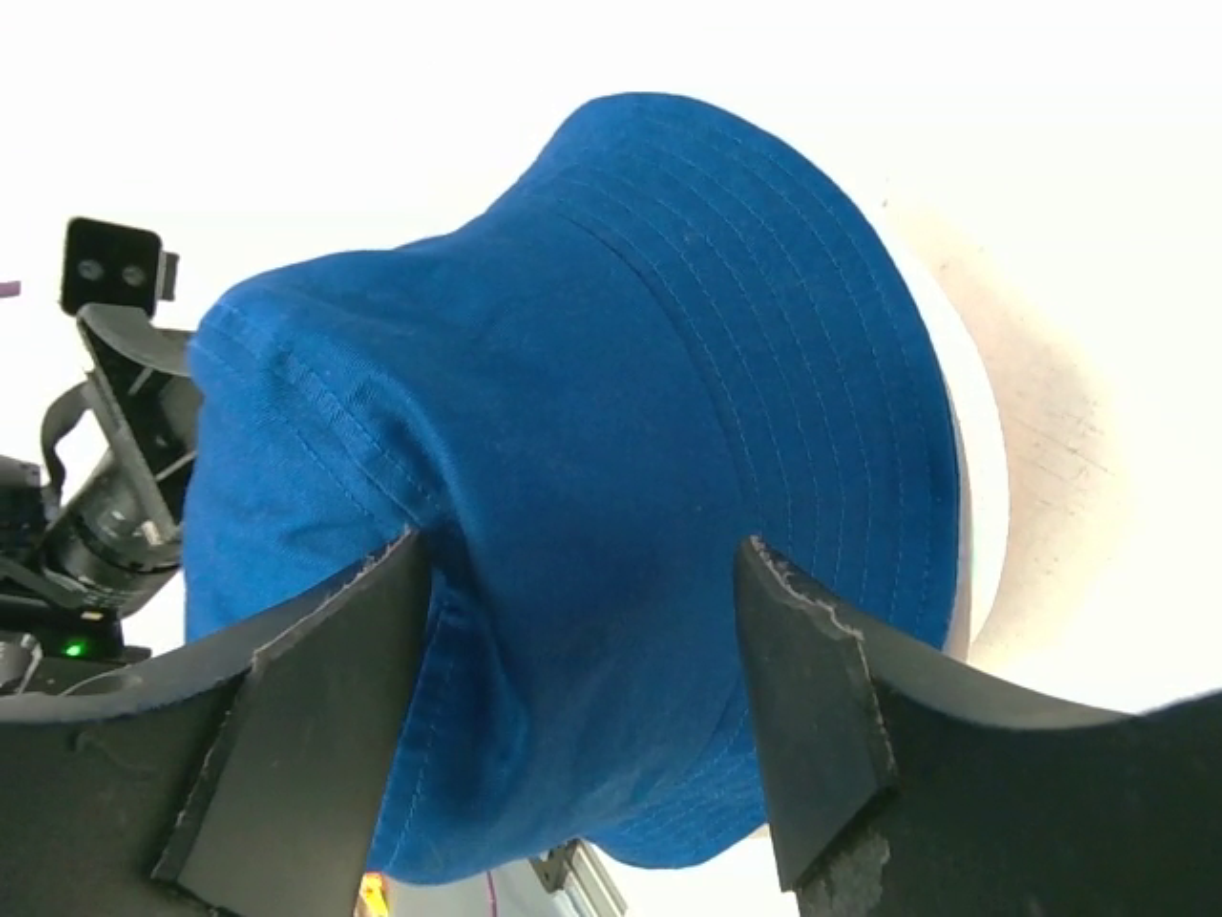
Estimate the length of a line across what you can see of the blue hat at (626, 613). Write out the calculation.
Physical size ≈ 17.5 cm
Opposite edges: (432, 239), (742, 835)
Size in the image = √((742 - 432)² + (835 - 239)²) = 672 px
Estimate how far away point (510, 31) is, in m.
0.492
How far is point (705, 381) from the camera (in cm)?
16.7
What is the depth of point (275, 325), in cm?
14.9
